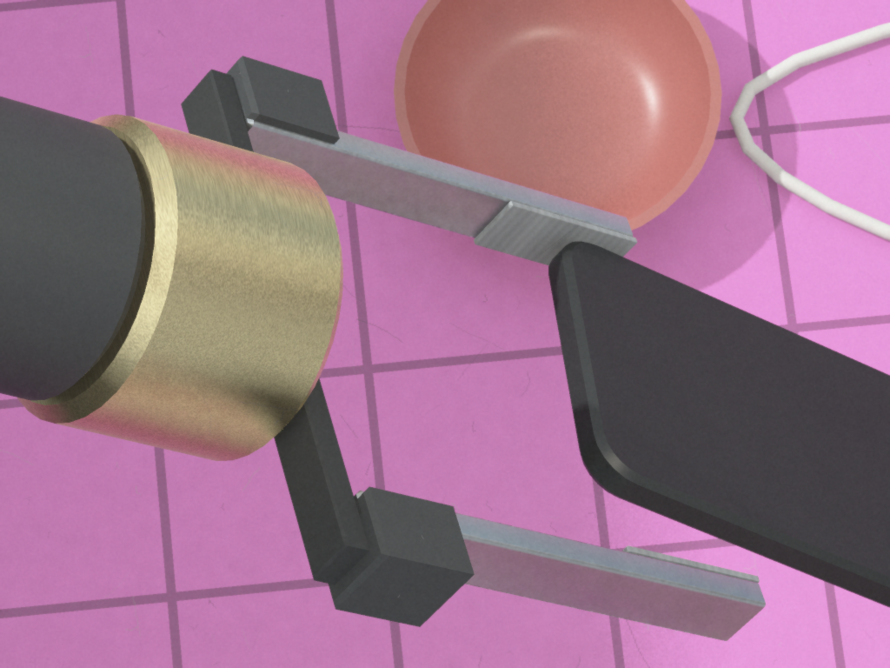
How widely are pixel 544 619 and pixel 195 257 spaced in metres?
0.355

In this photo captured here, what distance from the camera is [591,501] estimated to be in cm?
106.9

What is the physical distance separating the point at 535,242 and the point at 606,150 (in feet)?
0.833

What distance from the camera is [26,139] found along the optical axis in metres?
0.712

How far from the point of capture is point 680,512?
0.814 metres

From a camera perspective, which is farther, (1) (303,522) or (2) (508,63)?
(2) (508,63)

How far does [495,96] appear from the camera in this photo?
1.103 m

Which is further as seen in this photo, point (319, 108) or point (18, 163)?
point (319, 108)

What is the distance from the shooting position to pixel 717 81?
42.71 inches

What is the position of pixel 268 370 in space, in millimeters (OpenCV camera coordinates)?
(-33, 7, 738)

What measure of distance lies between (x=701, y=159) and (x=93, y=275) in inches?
15.32

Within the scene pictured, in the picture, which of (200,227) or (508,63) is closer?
(200,227)

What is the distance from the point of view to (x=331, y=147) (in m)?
0.808

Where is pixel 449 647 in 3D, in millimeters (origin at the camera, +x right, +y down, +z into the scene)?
(1, 84, 1056)

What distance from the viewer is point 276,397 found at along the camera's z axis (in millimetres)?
742

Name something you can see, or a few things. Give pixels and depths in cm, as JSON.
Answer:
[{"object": "bowl", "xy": [564, 96], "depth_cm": 110.3}]

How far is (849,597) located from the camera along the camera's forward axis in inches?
41.79

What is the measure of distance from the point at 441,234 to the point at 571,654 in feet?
0.410
